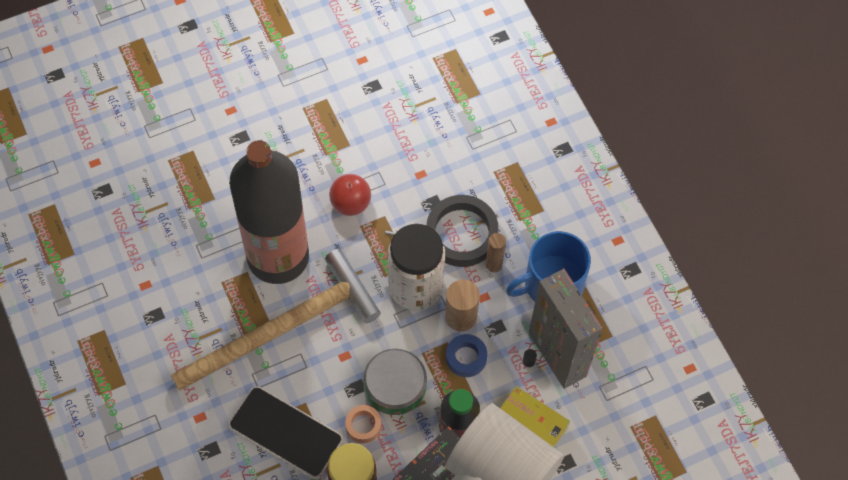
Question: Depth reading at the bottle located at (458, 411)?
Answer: Roughly 1.88 m from the viewpoint.

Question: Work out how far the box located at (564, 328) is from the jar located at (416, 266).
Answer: Close to 0.21 m.

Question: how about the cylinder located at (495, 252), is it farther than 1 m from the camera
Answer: Yes

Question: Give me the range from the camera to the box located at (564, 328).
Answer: It's roughly 1.87 m from the lens.

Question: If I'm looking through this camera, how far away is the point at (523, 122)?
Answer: About 2.18 m.

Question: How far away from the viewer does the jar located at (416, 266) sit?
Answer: Looks like 1.94 m.

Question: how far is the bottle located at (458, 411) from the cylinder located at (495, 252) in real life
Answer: Around 0.25 m, point to point.

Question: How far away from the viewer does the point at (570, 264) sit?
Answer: Its depth is about 2.08 m.

